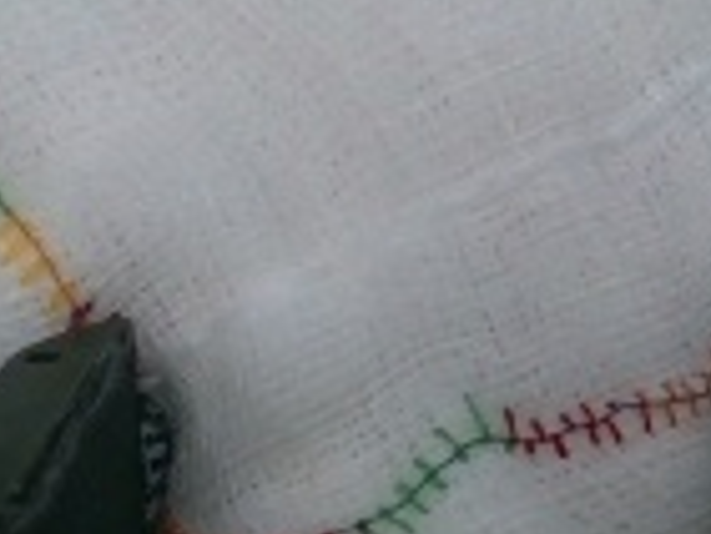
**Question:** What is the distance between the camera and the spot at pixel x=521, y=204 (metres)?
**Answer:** The depth is 0.093 metres.

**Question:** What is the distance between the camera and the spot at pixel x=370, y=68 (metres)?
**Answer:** The depth is 0.097 metres.

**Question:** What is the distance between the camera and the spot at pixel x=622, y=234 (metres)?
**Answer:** The depth is 0.094 metres.

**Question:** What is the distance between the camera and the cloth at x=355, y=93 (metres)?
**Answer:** The depth is 0.096 metres.

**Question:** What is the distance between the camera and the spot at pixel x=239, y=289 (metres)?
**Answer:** The depth is 0.089 metres.

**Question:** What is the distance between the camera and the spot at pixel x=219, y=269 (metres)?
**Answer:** The depth is 0.090 metres.

